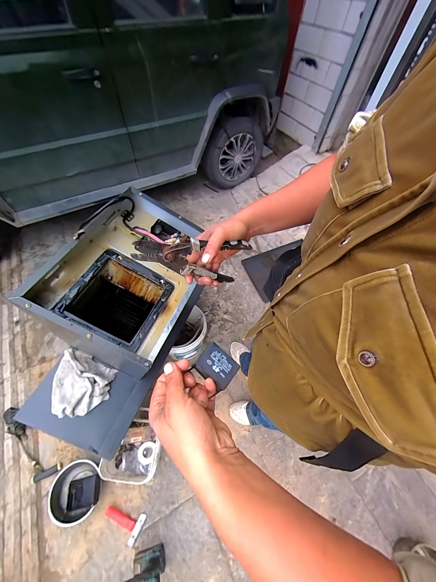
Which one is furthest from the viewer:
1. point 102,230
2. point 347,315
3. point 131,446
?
point 131,446

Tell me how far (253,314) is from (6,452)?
142.0 centimetres

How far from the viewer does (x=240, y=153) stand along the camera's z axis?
1834 mm

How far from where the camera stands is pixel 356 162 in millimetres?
210

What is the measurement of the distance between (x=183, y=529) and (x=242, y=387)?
596 mm

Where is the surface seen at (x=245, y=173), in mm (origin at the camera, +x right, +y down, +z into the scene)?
(252, -1084, 2014)

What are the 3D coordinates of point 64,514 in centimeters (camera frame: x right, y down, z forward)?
(-63.4, 92.0, 90.3)

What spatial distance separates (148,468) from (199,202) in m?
1.90

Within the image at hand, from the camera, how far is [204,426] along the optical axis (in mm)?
198

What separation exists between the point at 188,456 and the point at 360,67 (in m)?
2.37

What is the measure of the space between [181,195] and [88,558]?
7.607 ft

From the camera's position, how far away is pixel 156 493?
3.108ft

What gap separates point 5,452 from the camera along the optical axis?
1048 mm

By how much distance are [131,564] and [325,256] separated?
1320 mm

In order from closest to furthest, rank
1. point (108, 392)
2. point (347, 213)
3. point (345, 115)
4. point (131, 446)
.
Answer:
point (347, 213) → point (108, 392) → point (131, 446) → point (345, 115)

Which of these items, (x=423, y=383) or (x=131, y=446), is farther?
(x=131, y=446)

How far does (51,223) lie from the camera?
6.228 feet

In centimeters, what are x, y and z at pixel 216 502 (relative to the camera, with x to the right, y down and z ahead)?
(-0.1, 16.2, 16.8)

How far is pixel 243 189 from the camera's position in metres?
1.86

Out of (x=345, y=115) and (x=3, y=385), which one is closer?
(x=3, y=385)

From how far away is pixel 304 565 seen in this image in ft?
0.49

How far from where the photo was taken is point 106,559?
0.86 meters

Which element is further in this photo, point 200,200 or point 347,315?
point 200,200
